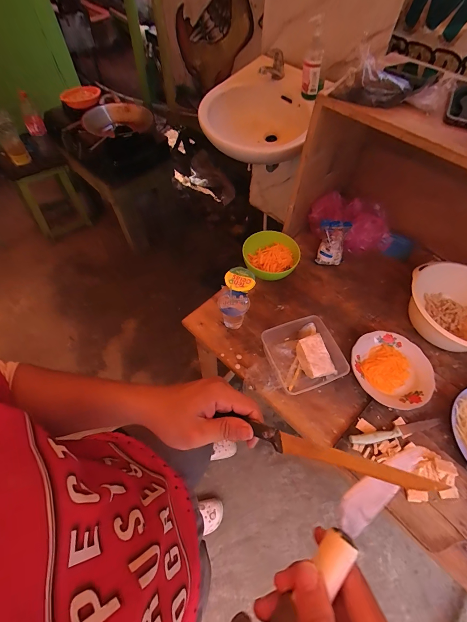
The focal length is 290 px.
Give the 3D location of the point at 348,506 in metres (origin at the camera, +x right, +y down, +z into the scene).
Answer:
(0.088, 0.150, 0.223)

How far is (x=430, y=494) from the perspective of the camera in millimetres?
539

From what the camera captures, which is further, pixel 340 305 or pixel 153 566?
pixel 340 305

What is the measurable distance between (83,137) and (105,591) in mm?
1523

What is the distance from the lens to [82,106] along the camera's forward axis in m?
1.305

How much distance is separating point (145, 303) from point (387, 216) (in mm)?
1227

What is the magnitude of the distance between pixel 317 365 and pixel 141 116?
3.906ft

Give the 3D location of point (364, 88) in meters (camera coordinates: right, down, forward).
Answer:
(0.231, -0.392, 0.508)

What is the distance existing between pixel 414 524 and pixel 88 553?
21.43 inches

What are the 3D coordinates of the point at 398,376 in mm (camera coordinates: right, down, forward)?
(370, 147, 648)

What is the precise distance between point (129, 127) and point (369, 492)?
1.439 m

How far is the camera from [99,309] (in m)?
1.612

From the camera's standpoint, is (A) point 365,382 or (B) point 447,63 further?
(B) point 447,63

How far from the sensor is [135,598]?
245 mm

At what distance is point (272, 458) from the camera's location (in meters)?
1.262

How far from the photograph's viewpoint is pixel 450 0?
75.2cm

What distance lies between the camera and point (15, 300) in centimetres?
163.2

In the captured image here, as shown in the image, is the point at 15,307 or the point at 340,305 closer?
the point at 340,305

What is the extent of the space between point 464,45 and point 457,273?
2.100ft

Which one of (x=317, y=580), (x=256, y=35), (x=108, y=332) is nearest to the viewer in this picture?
(x=317, y=580)

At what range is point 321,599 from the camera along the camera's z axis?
0.187 m

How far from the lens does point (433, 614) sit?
3.294ft

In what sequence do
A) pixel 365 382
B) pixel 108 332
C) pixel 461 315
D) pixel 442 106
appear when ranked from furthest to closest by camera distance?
pixel 108 332 → pixel 461 315 → pixel 365 382 → pixel 442 106
